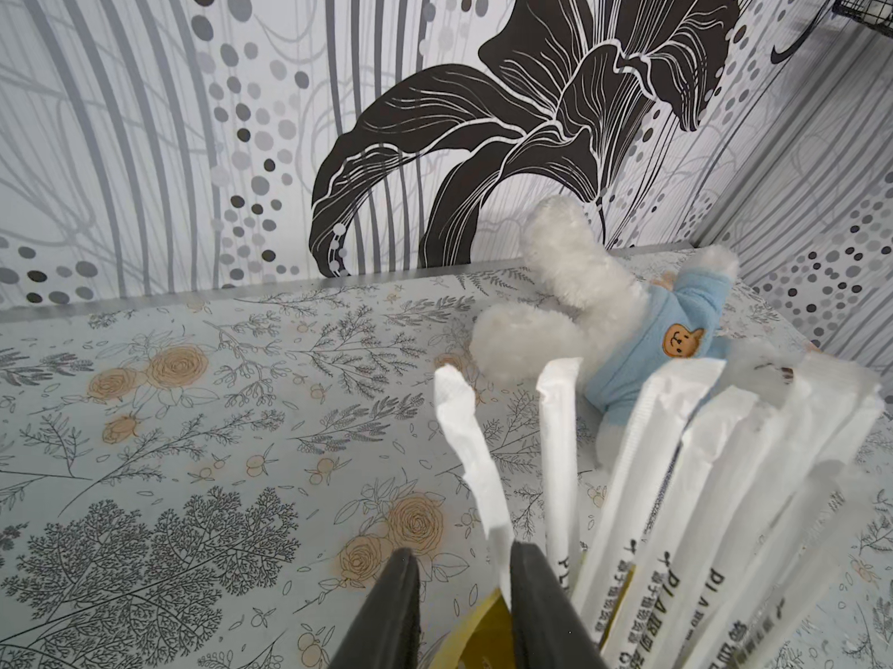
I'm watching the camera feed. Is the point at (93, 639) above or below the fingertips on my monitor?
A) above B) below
B) below
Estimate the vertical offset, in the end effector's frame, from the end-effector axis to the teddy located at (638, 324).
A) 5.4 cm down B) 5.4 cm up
A) 5.4 cm down
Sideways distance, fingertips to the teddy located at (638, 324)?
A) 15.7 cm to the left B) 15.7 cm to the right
B) 15.7 cm to the right
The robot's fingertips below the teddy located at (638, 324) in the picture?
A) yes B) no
A) yes
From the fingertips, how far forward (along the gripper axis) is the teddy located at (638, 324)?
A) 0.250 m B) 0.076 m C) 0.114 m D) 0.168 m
A) 0.250 m
